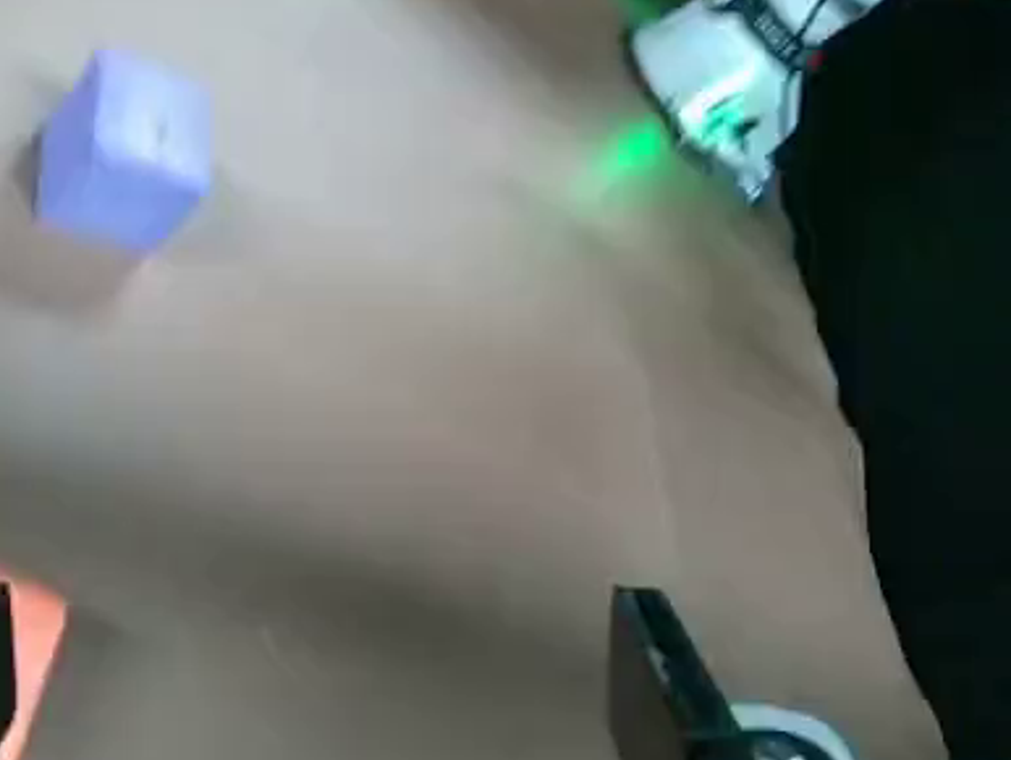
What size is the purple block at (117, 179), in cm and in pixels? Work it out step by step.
Physical size ≈ 9.0 cm
Edge pixels: (96, 243), (156, 64)
Size in the image = sqrt((156 - 96)^2 + (243 - 64)^2) = 189 px
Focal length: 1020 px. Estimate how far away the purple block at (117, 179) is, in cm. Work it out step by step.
Depth = focal length * physical size / size in the image = 1020 * 9.0 / 189 = 48.6 cm
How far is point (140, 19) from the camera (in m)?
0.593
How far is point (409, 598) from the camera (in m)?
0.508
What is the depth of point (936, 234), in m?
0.959
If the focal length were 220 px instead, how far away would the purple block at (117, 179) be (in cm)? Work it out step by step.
Depth = focal length * physical size / size in the image = 220 * 9.0 / 189 = 10.5 cm
